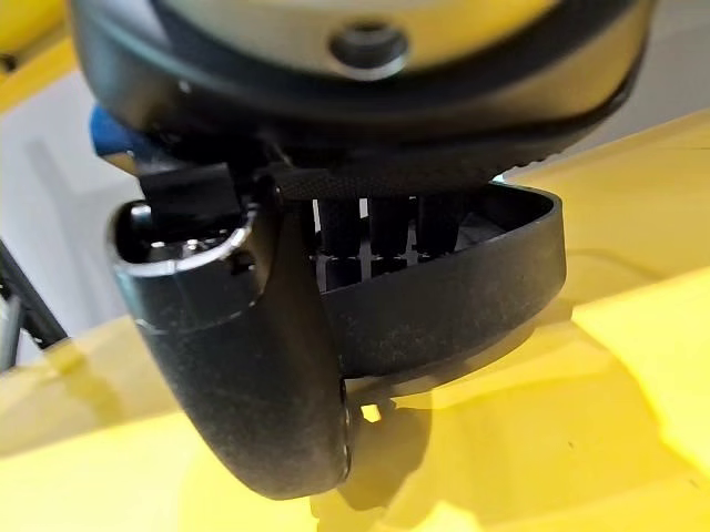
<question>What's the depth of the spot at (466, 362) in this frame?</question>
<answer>approx. 0.131 metres</answer>
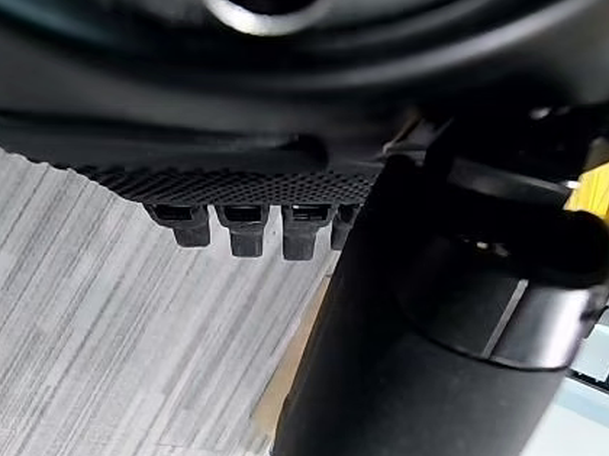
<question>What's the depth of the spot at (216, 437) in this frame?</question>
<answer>approx. 1.256 metres</answer>
